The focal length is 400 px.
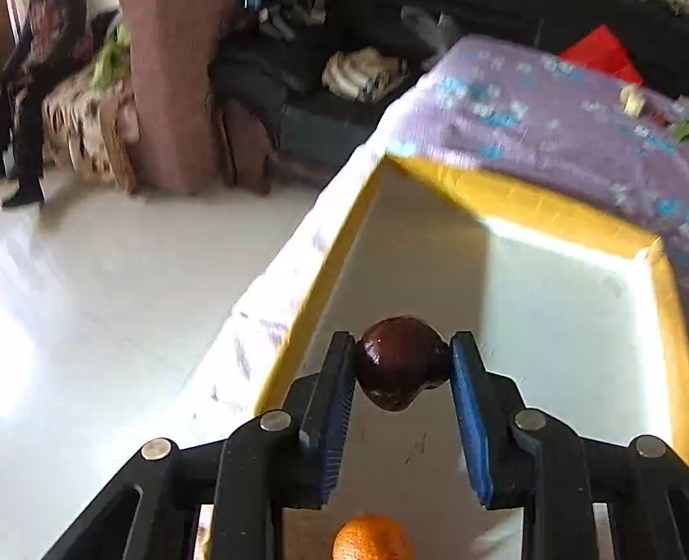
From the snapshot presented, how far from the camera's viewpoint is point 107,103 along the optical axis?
1.128m

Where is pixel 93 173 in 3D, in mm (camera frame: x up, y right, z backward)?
(400, -1063, -1396)

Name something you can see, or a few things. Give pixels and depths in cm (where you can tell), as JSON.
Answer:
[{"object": "sofa", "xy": [472, 8], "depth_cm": 113.1}, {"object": "seated person", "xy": [46, 61]}, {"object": "dark maroon round fruit", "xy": [400, 365], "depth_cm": 10.2}]

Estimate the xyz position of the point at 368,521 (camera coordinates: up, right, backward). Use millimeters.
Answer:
(-99, 6, -143)

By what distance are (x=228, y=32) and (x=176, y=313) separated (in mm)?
881

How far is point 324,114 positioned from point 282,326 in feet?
3.086

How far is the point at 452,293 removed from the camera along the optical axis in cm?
24.6

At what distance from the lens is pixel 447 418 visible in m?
0.198

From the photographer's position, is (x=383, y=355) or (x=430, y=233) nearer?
(x=383, y=355)

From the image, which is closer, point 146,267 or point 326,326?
point 326,326

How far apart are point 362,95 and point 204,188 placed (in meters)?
0.709

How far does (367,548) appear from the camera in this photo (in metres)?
0.131

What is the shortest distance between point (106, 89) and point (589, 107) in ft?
4.881

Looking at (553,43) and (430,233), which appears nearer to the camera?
(430,233)

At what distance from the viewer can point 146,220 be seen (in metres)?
1.328

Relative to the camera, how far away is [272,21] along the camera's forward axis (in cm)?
105.0

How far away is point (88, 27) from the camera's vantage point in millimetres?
1375

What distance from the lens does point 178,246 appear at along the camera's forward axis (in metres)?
1.265
